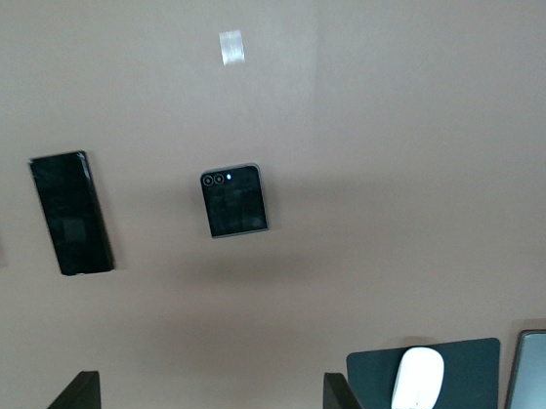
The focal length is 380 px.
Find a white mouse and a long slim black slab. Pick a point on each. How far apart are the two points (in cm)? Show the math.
White mouse: pixel (417, 381), depth ~ 51.2 cm
Long slim black slab: pixel (69, 212), depth ~ 48.0 cm
Gap across the image ~ 51.3 cm
Depth gap = 51.2 - 48.0 = 3.2 cm
Distance = sqrt(gap across the image**2 + depth gap**2) = sqrt(51.3**2 + 3.2**2) = 51.4 cm
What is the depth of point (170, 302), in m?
0.518
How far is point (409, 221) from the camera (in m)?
0.464
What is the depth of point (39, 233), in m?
0.500
